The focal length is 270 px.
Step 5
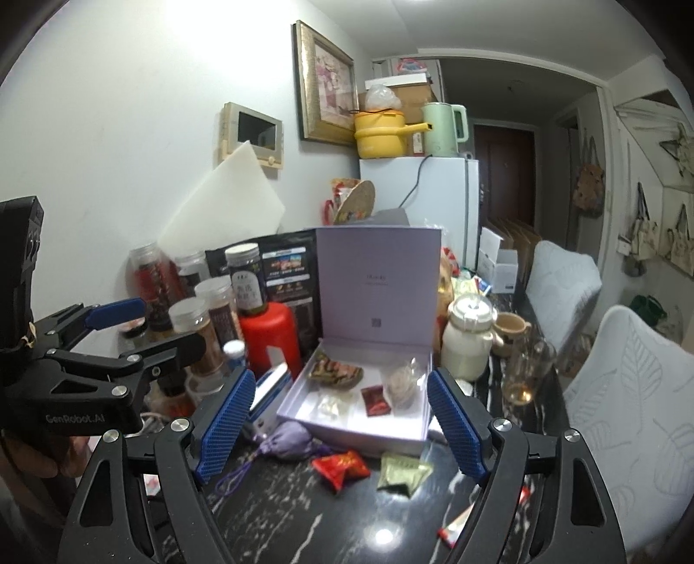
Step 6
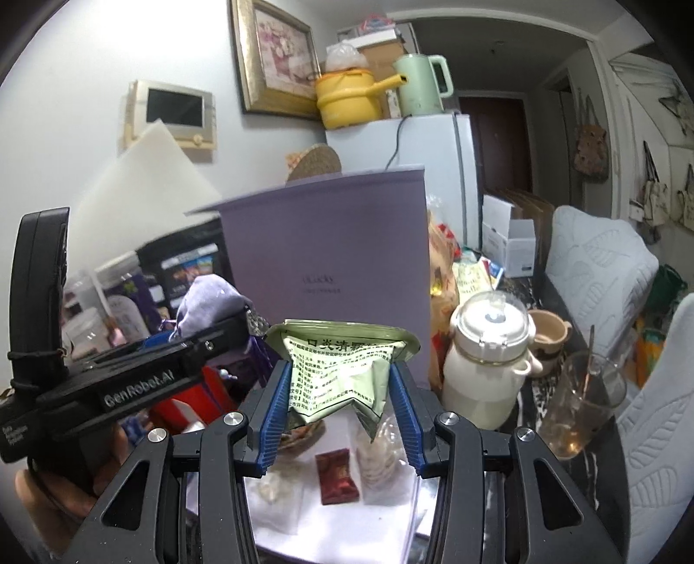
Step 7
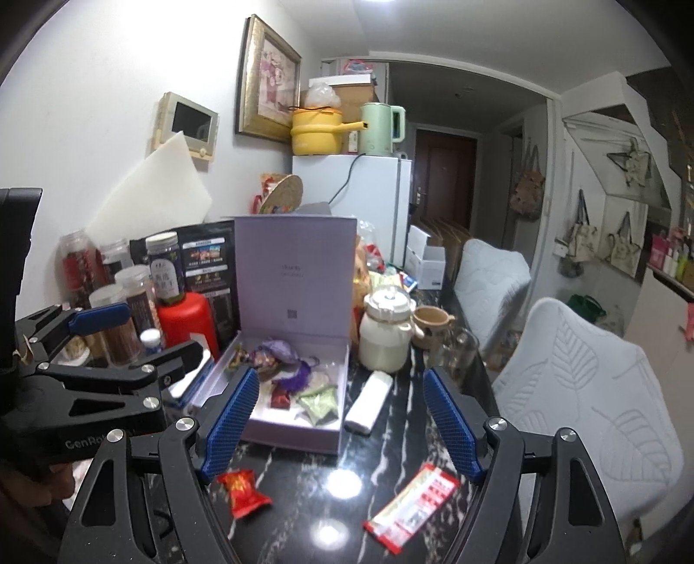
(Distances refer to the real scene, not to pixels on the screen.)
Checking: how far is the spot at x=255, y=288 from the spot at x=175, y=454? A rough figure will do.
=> 0.44 m
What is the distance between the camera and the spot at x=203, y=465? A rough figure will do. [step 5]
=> 0.06 m
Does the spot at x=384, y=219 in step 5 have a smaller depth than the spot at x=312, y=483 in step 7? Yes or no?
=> No
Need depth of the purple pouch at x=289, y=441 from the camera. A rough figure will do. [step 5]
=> 0.33 m
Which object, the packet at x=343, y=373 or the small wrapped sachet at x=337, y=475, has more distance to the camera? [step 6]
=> The small wrapped sachet
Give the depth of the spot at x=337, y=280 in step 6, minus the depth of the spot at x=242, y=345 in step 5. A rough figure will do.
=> -0.12 m
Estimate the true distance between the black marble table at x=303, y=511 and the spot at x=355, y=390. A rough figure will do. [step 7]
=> 0.24 m
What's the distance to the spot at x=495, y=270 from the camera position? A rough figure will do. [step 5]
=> 0.76 m
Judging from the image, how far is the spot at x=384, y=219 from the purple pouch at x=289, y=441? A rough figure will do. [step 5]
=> 0.56 m
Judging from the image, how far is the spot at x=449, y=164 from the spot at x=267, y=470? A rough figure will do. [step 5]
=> 1.10 m
